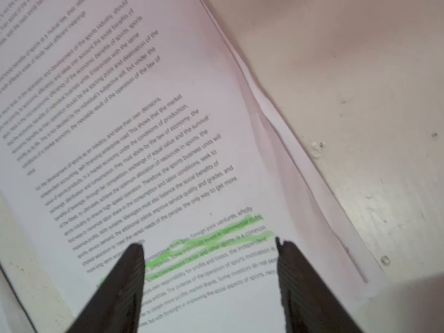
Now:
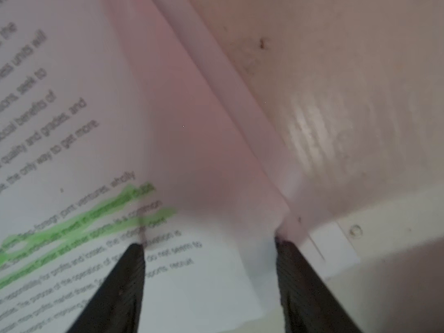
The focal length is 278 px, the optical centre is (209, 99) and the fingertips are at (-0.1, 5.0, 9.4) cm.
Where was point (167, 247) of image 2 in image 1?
[265, 258]
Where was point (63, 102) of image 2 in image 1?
[221, 166]
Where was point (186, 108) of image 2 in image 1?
[282, 174]
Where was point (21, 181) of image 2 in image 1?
[190, 206]
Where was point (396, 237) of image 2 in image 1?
[414, 268]
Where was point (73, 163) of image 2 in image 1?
[220, 198]
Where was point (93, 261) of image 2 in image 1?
[219, 263]
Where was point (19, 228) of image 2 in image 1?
[181, 235]
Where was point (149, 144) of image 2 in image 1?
[262, 192]
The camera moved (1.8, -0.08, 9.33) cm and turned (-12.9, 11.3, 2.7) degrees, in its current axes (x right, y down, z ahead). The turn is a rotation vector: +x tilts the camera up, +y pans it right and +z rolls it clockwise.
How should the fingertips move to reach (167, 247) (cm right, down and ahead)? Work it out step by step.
Match in image 1: (265, 258)
Lens distortion: small, but non-square pixels can throw off triangulation
Estimated depth: about 10.6 cm
Right of the camera: about -1.6 cm
Down from the camera: about 5.3 cm
Offset = (right, down, depth) - fingertips = (-1.6, 5.3, 10.6) - (-0.1, 5.0, 9.4) = (-1.5, 0.3, 1.2) cm
Would the fingertips close on that exact spot? maybe
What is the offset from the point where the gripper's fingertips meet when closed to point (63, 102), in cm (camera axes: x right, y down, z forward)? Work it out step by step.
Match in image 1: (221, 166)
Lens distortion: small
Corrected for the turn = (221, 166) rotated by (12.9, -11.3, -2.7) degrees = (168, 103)
Shift in x = 168 - 63 = 105 px
Pixels from centre = 168 - 209 = -41 px
Depth = (focal length * move right - pixels from centre * move ahead) / shift = (278 * 1.8 - (-41) * 9.33) / 105 = (500.4 - (-382.53)) / 105 = 882.93 / 105 = 8.4 cm
Right of the camera = (x - centre x) * depth / focal length = (63 - 209) * 8.4 / 278 = -4.4 cm
Down from the camera = (y - centre y) * depth / focal length = (102 - 99) * 8.4 / 278 = 0.1 cm
Offset = (right, down, depth) - fingertips = (-4.4, 0.1, 8.4) - (-0.1, 5.0, 9.4) = (-4.3, -4.9, -1.0) cm
Would the fingertips close on that exact spot? no
